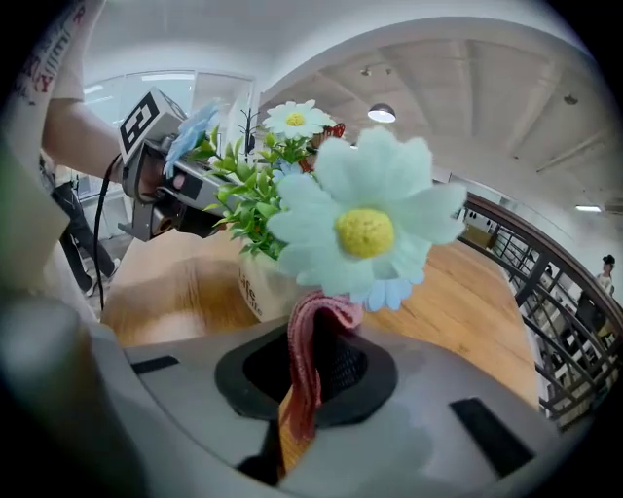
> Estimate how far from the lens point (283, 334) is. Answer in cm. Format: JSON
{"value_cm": 7.5}
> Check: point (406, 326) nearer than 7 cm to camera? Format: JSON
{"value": false}
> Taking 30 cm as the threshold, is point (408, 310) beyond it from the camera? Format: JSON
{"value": false}
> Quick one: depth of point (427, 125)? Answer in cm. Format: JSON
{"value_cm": 299.3}
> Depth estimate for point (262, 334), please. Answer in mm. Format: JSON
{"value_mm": 74}
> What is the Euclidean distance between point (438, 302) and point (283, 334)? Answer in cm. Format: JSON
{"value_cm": 24.9}
